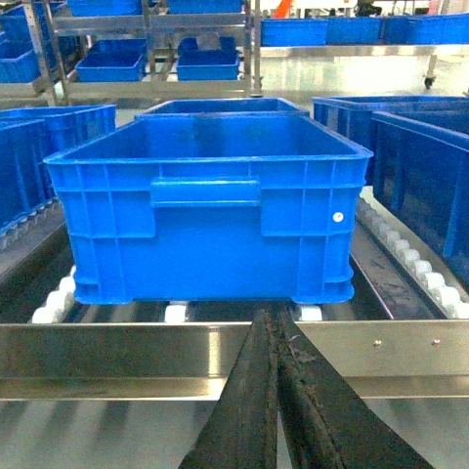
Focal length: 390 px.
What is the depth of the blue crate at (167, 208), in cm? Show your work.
True size ≈ 28.7 cm
Edges: (64, 208), (354, 208)
Apparent size = 354 − 64 = 290 px
Depth = focal length × true size / apparent size = 390 × 28.7 / 290 = 38.6 cm
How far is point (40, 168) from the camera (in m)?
0.78
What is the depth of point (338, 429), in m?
0.06
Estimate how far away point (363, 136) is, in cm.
81.2
